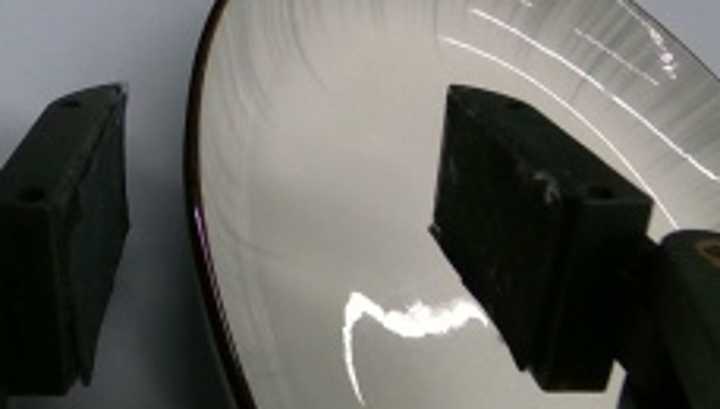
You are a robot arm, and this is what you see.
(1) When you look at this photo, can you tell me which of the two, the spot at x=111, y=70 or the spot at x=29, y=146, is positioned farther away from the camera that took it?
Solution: spot at x=111, y=70
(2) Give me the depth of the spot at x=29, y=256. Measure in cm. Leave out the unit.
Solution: 6.6
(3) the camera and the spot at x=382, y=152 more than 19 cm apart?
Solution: No.
